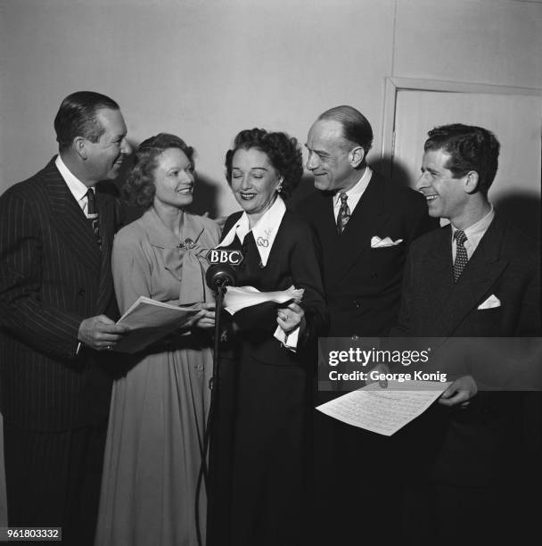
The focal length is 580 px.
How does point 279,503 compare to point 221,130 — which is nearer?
point 279,503

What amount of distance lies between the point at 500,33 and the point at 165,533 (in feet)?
10.7

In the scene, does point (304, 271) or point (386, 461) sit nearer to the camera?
point (304, 271)

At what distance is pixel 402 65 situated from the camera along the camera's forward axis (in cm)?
349

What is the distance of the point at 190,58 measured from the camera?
3.28m

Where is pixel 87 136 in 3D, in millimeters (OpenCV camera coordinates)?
(-774, -574, 2461)

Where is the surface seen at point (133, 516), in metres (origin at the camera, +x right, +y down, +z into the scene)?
(-0.58, 1.02, 2.44)

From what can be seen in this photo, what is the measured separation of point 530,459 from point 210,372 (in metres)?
1.92

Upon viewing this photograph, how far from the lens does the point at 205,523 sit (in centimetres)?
251

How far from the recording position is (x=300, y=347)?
7.73ft

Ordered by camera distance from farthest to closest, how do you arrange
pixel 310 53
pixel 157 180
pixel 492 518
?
pixel 310 53, pixel 157 180, pixel 492 518

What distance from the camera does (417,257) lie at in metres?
2.39

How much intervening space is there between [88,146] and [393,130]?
1897mm

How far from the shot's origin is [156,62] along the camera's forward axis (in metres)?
3.25

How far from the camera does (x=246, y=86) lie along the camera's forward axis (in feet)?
11.1

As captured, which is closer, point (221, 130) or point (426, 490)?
point (426, 490)

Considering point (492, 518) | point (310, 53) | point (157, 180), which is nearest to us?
point (492, 518)

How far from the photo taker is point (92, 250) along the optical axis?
246 centimetres

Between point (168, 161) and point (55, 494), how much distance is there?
1503mm

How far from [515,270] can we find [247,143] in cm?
123

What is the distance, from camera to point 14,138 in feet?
10.5

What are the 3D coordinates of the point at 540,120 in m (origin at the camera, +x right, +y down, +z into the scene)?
(1.66, -0.94, 3.59)

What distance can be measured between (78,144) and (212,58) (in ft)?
3.90
